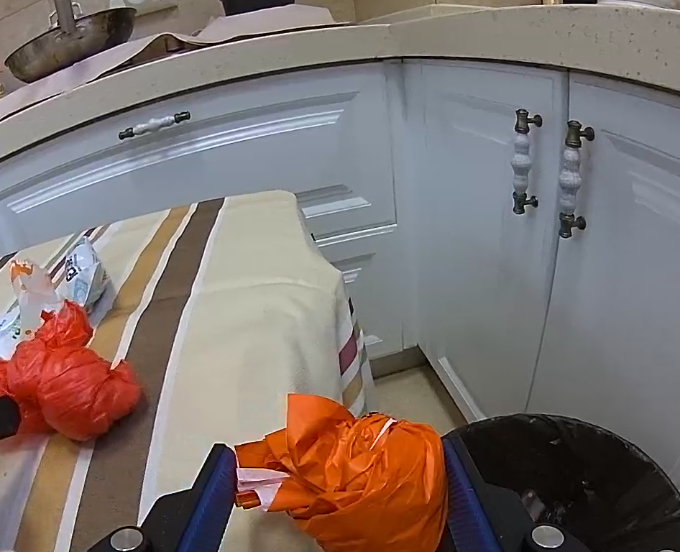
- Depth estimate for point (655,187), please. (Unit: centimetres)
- Maybe 28.8cm.
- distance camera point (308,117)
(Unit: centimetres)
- Estimated at 70.1cm.
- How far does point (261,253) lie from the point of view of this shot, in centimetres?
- Approximately 31.0cm.
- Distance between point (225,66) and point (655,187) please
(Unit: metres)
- Around 0.586m, point to point.
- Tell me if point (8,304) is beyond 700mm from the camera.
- No
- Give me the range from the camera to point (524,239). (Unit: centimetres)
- 49.7cm or so.
